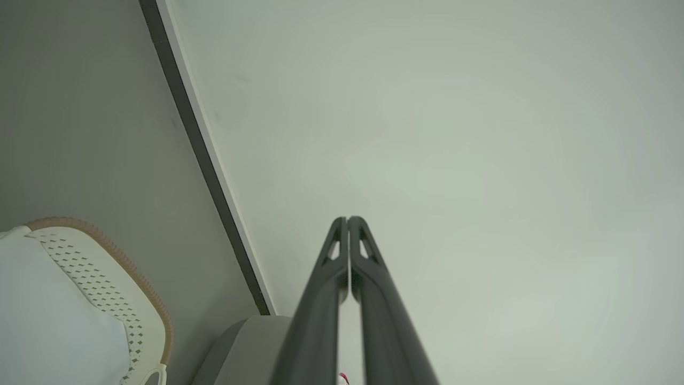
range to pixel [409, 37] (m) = 0.551
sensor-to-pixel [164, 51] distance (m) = 0.598
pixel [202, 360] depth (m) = 0.698
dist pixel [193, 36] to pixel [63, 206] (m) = 0.445
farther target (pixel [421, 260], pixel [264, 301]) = pixel [264, 301]
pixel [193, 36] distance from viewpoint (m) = 0.585
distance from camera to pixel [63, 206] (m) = 0.404
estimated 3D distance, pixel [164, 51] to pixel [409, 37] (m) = 0.564
